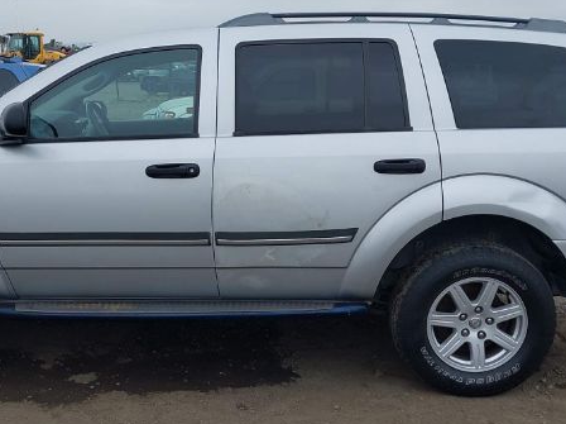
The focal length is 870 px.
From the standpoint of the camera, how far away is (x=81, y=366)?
4.85 metres

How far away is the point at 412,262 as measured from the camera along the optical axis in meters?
4.60

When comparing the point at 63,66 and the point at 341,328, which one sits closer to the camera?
the point at 63,66

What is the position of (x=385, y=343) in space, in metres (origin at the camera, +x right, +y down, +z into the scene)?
(0.62, 0.79, 5.36)

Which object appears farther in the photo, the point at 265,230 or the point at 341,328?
the point at 341,328

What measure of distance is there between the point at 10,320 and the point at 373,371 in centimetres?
237

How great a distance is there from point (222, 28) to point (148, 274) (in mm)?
1366

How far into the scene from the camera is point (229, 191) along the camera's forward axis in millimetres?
4301

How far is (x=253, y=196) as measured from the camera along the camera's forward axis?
170 inches

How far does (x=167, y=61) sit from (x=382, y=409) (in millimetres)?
2087

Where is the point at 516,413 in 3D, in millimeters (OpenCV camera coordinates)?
(1134, 982, 4418)

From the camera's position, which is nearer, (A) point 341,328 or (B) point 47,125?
(B) point 47,125

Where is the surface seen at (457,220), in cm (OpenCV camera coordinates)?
(89, 4, 456)

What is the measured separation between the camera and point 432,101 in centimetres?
450

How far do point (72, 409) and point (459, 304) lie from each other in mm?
2002

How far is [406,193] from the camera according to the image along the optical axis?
14.4 ft

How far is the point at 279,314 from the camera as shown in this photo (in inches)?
178

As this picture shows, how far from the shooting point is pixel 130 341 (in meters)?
5.27

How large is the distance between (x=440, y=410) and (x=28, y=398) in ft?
6.79

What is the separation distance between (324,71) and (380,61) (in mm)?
300

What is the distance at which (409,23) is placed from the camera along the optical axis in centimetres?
474
